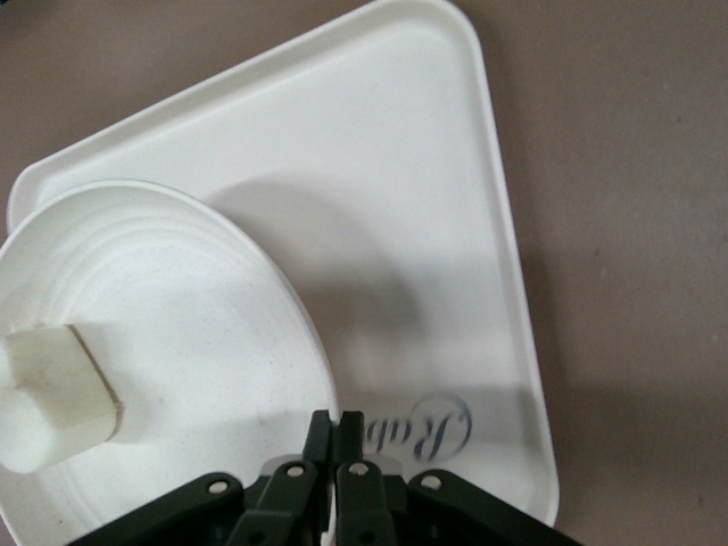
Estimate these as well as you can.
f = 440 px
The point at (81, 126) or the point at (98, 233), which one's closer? the point at (98, 233)
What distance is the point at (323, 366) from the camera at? roughly 6.3 in
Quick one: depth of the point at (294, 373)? roughly 6.9 in
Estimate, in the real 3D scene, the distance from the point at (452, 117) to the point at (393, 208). roughly 1.7 in
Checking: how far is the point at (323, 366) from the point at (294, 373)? roughly 0.8 in
